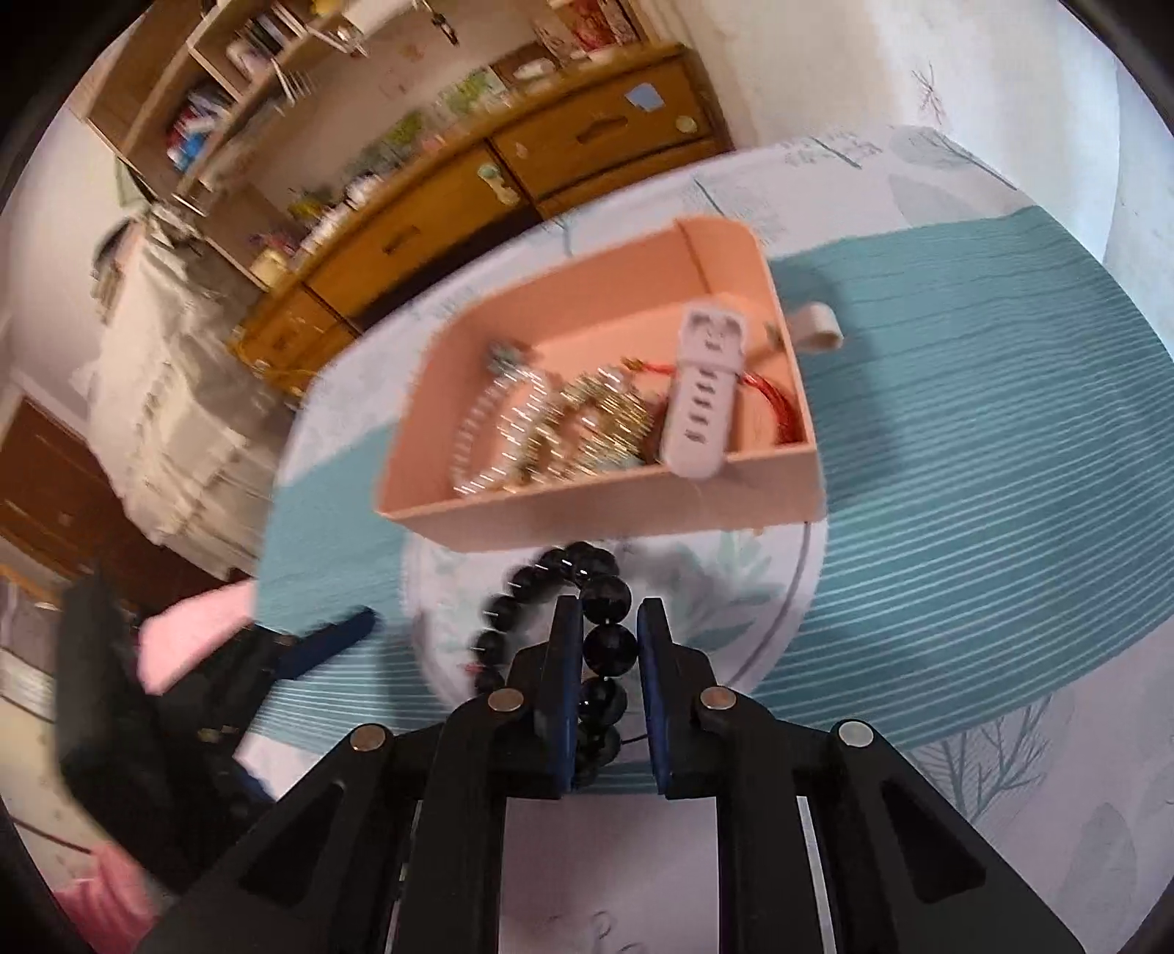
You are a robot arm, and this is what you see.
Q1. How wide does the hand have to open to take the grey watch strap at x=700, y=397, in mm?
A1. Approx. 16 mm.

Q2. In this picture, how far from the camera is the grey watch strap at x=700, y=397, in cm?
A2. Approx. 10.8 cm.

